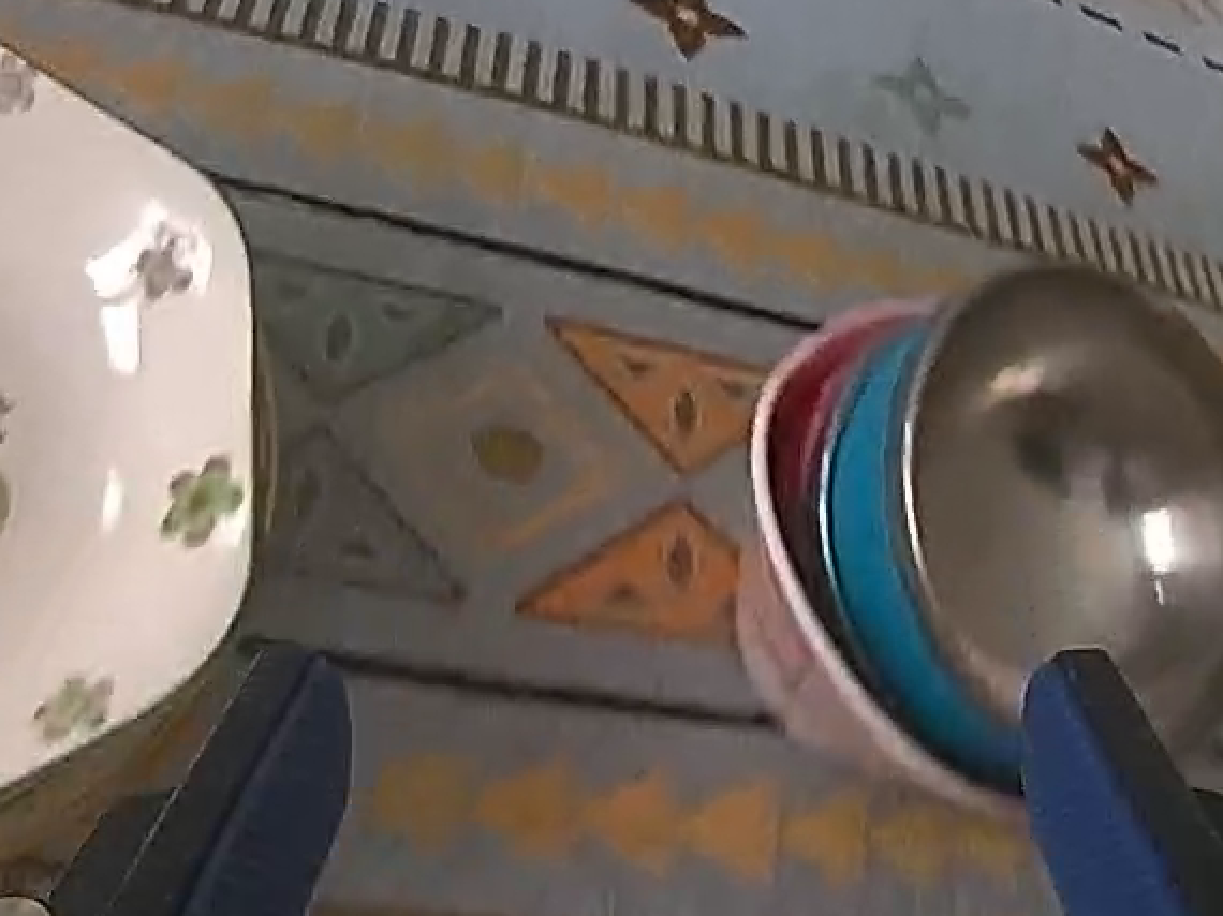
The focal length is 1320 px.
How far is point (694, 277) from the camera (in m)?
0.40
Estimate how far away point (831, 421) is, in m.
0.28
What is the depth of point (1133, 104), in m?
0.56
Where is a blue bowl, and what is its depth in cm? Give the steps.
Location: (872, 580)
Endpoints: (858, 366), (942, 760)
Apparent size = sqrt((942 - 858)^2 + (760 - 366)^2) = 403 px
Real size ≈ 8.4 cm
Distance from the camera = focal length * real size / apparent size = 1320 * 8.4 / 403 = 27.5 cm
